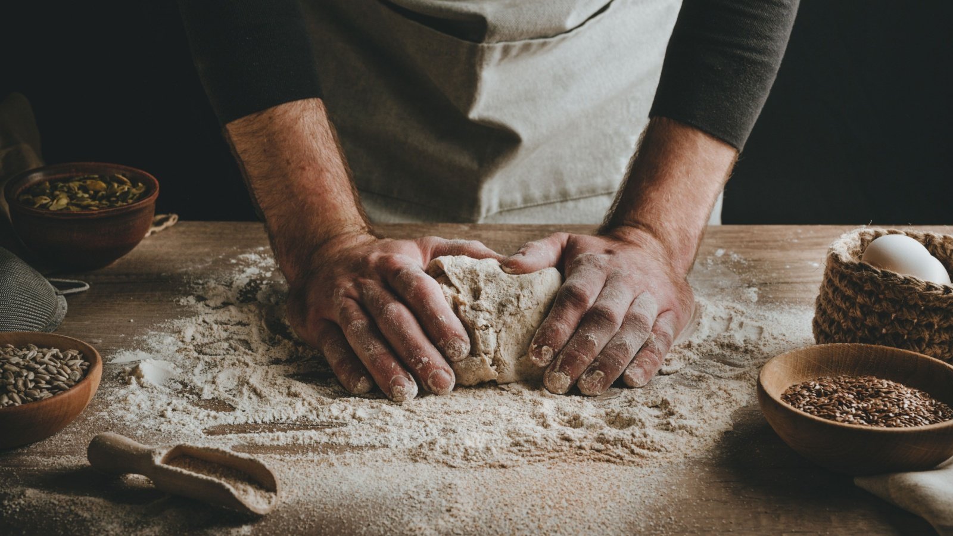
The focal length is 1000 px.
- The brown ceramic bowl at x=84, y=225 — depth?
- 87.8 centimeters.
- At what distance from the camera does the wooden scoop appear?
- 61.2 centimeters.
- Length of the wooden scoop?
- 12.3 centimeters.
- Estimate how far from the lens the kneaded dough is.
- 76.1 centimeters.
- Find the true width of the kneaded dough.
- 9.6 centimeters.
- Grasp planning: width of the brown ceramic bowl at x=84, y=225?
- 12.5 centimeters.
